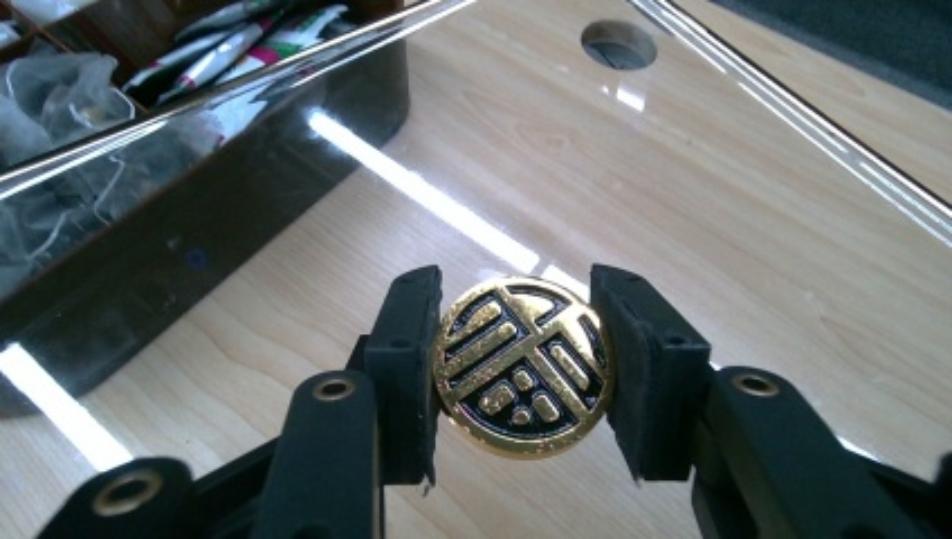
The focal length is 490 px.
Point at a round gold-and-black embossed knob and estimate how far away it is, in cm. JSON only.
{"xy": [524, 367], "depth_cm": 8.7}
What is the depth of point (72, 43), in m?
0.225
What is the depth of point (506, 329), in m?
0.090
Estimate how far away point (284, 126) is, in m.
0.197
